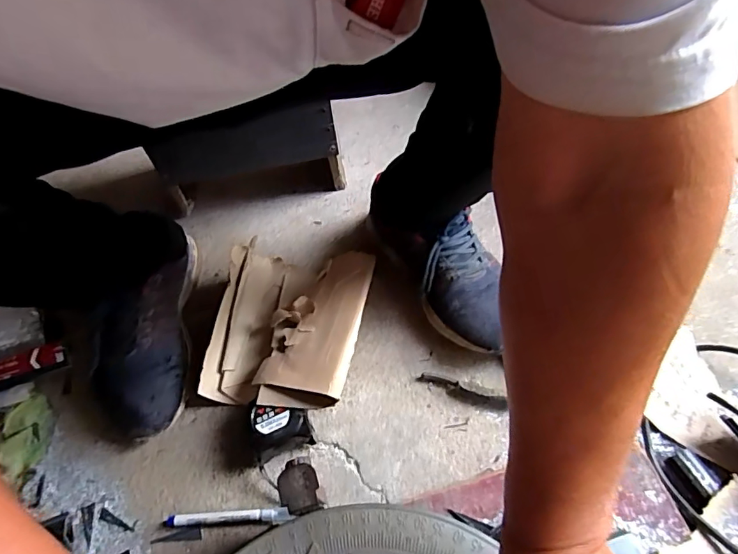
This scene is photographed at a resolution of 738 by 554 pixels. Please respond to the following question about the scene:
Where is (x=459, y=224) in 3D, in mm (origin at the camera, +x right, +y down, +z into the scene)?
(103, -59, 551)

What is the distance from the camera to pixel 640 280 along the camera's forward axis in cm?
21.0

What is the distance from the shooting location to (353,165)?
0.780 meters

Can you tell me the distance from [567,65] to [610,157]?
0.153ft

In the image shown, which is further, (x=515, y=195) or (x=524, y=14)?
(x=515, y=195)

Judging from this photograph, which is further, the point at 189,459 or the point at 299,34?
the point at 189,459

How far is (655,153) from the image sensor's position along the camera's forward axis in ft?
0.629

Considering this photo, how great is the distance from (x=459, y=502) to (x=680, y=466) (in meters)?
0.223

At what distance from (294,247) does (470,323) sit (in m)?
0.283

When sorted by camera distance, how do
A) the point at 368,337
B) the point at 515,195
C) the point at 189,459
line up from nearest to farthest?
the point at 515,195
the point at 189,459
the point at 368,337

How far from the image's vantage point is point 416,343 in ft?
1.930

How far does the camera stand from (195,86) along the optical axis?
27.6 cm

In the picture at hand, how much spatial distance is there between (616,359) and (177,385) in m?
0.477

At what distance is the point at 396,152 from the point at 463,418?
45.9 centimetres

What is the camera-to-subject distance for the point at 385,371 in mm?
574

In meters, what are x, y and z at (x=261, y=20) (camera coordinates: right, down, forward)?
(-0.052, -0.125, 0.234)

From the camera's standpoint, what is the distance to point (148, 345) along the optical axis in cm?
54.8

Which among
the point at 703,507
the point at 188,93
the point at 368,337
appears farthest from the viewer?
the point at 368,337

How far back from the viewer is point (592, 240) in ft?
0.708

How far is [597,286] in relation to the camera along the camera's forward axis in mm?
220

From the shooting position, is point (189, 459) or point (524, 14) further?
point (189, 459)

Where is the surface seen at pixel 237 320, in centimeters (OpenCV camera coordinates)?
(-16.3, 5.4, 59.7)

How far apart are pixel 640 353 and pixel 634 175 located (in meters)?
0.087
